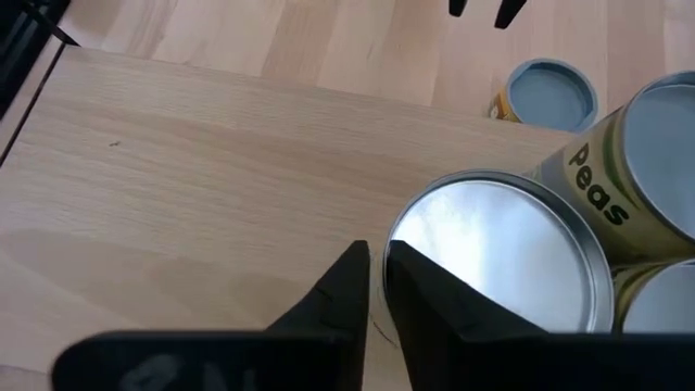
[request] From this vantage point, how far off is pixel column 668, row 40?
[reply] 30.2 centimetres
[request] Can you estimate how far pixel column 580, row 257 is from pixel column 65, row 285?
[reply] 24.5 centimetres
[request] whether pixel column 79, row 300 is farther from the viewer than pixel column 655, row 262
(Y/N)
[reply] Y
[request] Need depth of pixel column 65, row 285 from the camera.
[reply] 19.3 centimetres
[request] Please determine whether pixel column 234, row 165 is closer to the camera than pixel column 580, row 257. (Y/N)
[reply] N
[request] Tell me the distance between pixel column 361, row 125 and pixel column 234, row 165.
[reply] 8.4 centimetres
